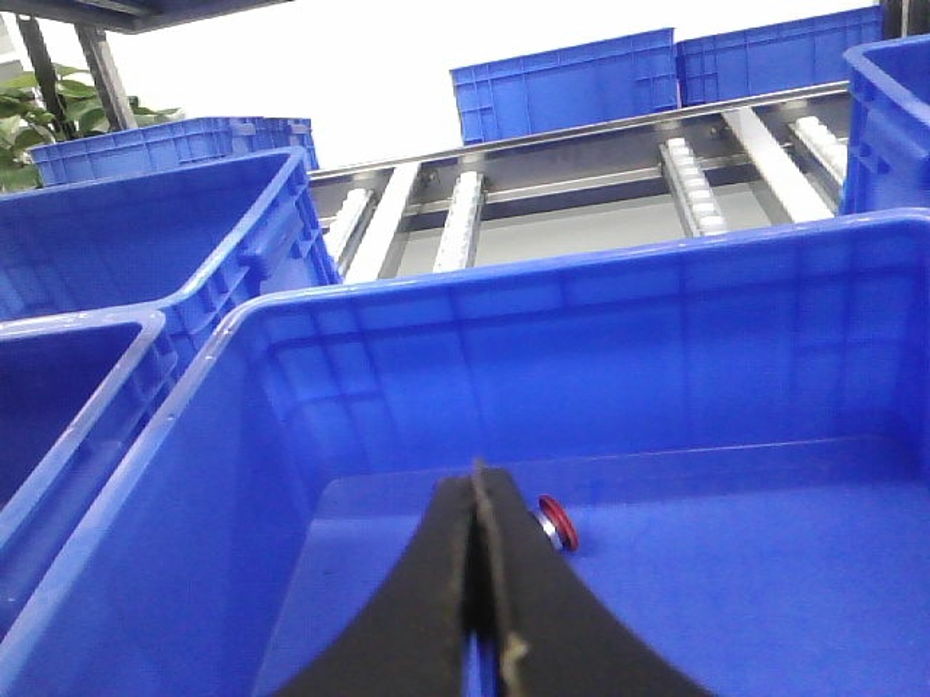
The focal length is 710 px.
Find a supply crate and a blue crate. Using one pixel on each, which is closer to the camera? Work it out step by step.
Supply crate: at (189, 243), depth ~ 81.6 cm
Blue crate: at (169, 145), depth ~ 154.3 cm
Depths: 81.6 < 154.3
Closer: supply crate
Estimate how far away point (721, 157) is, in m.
1.031
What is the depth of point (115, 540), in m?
0.322
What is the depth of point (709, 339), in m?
0.449
